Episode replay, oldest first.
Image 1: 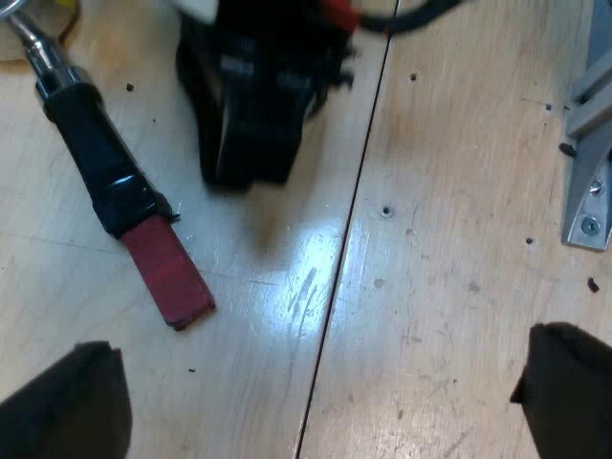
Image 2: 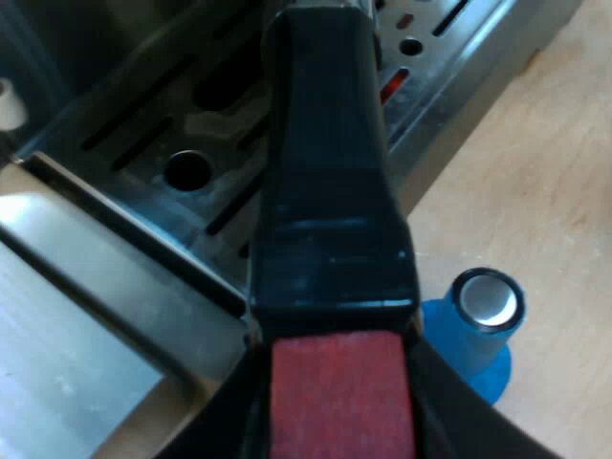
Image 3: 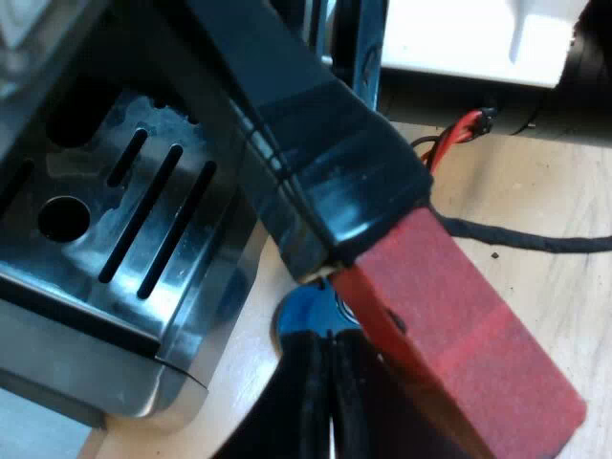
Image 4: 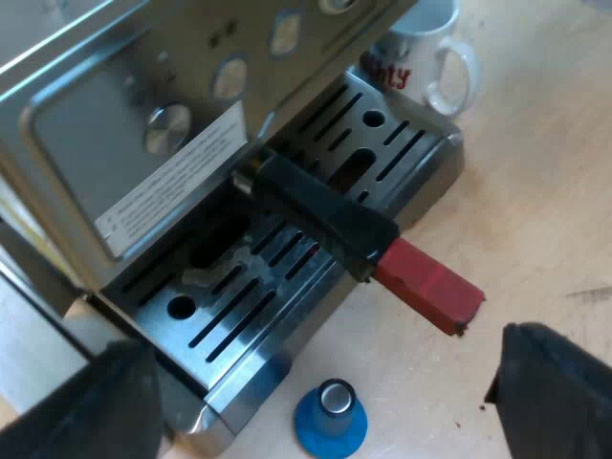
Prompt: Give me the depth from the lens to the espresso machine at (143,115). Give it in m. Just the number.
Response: 0.188

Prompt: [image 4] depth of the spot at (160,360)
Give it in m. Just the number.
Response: 0.380

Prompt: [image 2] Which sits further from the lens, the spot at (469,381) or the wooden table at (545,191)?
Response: wooden table at (545,191)

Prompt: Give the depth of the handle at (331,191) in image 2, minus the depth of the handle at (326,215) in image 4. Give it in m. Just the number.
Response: -0.172

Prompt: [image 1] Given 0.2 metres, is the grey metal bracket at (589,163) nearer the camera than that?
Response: No.

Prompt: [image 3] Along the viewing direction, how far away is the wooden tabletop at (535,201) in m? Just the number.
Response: 0.351

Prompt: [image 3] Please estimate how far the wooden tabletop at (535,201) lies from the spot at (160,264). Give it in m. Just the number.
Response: 0.231

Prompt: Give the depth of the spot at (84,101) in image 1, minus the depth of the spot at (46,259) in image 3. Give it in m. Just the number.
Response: 0.040

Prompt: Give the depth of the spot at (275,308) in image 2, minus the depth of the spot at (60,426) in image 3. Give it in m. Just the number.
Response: -0.124

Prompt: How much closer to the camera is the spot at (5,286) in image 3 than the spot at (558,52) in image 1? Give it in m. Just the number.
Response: 0.082

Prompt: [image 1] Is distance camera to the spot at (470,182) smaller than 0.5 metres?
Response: Yes.

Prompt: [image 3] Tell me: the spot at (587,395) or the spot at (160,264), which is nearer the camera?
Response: spot at (160,264)

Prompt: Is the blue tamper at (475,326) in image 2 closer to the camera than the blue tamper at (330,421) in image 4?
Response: Yes.

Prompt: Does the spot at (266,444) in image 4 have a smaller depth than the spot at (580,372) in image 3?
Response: No.

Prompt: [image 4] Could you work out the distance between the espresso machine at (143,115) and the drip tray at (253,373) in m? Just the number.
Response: 0.230

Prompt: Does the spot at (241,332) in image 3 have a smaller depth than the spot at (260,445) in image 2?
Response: No.

